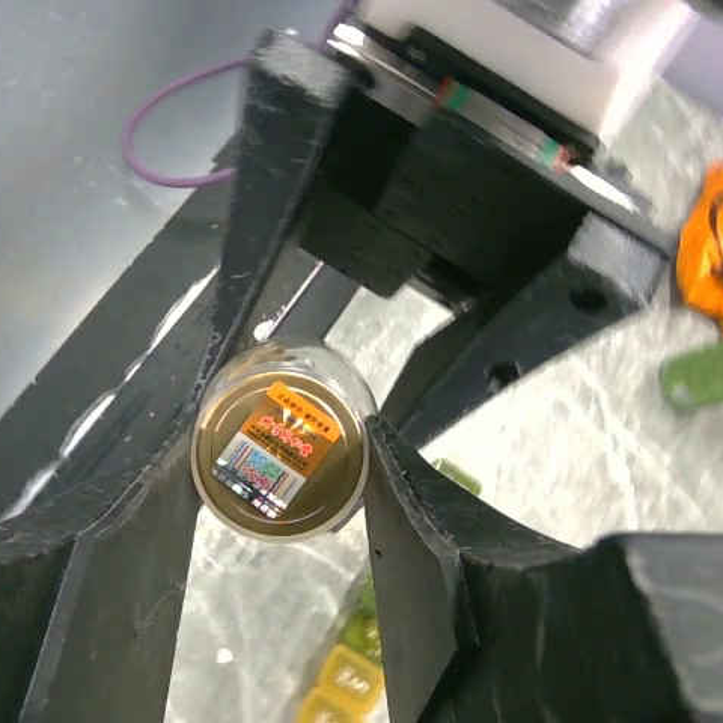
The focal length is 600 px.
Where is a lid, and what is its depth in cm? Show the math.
Location: (279, 448)
Opposite edges: (280, 371), (280, 541)
Size in the image = 541 − 371 = 170 px
True size ≈ 3.8 cm
Depth = focal length × true size / size in the image = 600 × 3.8 / 170 = 13.4 cm
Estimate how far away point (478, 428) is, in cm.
47.3
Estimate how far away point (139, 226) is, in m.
0.472
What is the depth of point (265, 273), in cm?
15.8
